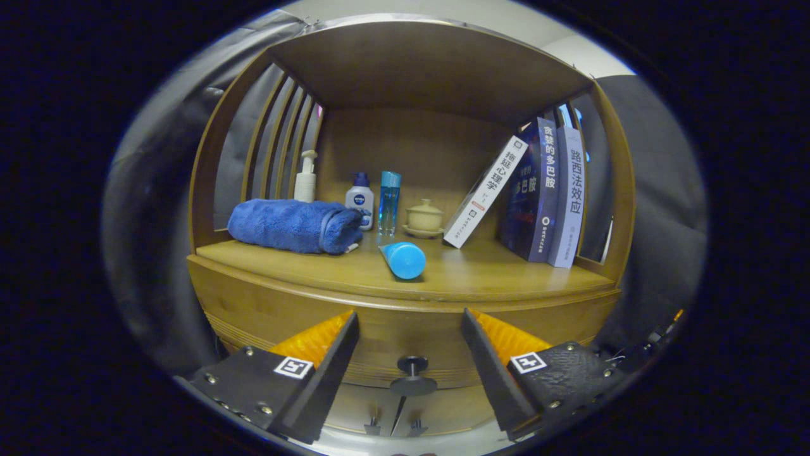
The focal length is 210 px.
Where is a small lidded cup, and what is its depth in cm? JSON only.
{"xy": [424, 218], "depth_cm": 38.0}
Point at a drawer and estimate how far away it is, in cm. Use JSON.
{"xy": [405, 345], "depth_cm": 14.3}
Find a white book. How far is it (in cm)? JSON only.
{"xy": [486, 191], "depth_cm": 30.9}
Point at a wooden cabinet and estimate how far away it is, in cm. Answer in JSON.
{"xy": [272, 310], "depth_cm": 14.0}
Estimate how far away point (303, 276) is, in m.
0.154
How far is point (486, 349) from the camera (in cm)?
8.9
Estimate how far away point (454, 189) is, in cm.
47.6
